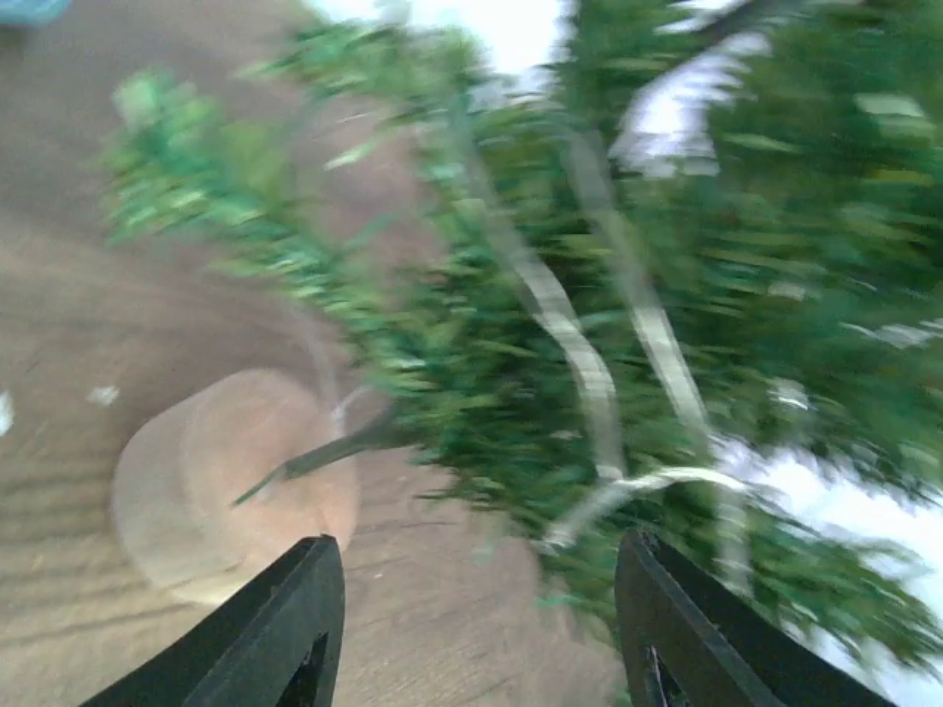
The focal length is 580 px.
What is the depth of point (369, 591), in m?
0.337
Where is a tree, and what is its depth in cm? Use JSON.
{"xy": [781, 261], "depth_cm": 13.0}
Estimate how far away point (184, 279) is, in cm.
30.7
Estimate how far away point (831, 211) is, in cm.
12.1
